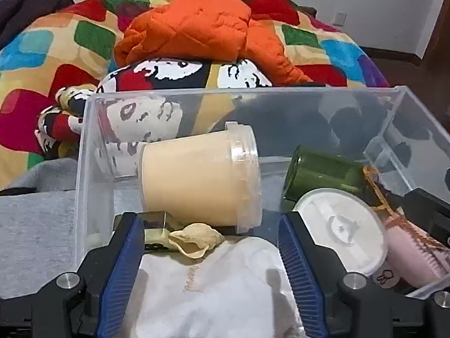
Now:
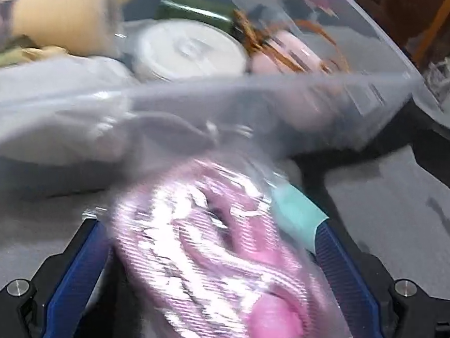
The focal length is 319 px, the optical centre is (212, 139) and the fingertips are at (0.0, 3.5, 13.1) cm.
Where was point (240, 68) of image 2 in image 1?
[382, 246]
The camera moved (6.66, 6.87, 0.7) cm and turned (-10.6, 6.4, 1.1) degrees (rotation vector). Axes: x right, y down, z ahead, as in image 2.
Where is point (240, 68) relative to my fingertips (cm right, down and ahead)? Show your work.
In image 1: (382, 246)
Lens distortion: too large to triangulate
Estimated depth ≈ 17.4 cm
Right of the camera = (x - centre x) * depth / focal length = (240 - 212) * 17.4 / 319 = 1.5 cm
Down from the camera = (y - centre y) * depth / focal length = (68 - 139) * 17.4 / 319 = -3.9 cm
From the fingertips = (right, down, depth) - fingertips = (1.5, -3.9, 17.4) - (0.0, 3.5, 13.1) = (1.5, -7.4, 4.3) cm
Between the fingers? no
